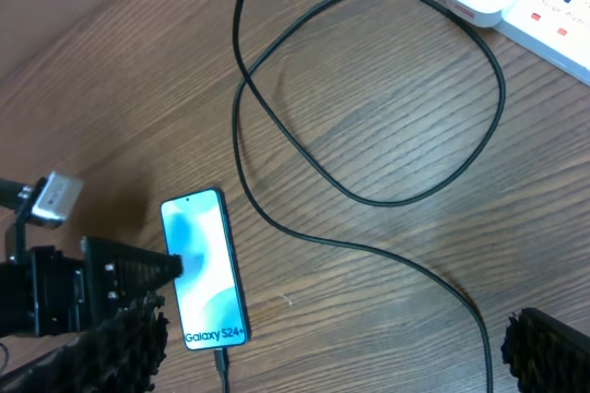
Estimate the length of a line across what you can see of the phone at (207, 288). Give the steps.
Actual size ≈ 15.5 cm
Edge pixels: (190, 194), (218, 346)
Apparent size = √((218 − 190)² + (346 − 194)²) = 155 px
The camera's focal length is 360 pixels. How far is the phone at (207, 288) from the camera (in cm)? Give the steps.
Depth = focal length × actual size / apparent size = 360 × 15.5 / 155 = 36.0 cm
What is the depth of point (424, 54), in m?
0.309
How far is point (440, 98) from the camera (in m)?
0.305
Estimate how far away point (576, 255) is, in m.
0.276
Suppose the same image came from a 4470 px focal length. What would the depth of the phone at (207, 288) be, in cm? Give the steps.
Depth = focal length × actual size / apparent size = 4470 × 15.5 / 155 = 447.0 cm
